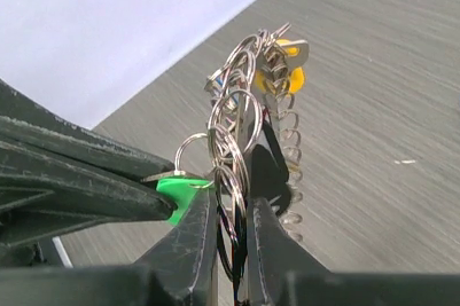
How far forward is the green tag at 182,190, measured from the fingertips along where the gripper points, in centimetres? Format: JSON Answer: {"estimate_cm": 0.5}
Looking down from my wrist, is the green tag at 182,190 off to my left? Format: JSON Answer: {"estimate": true}
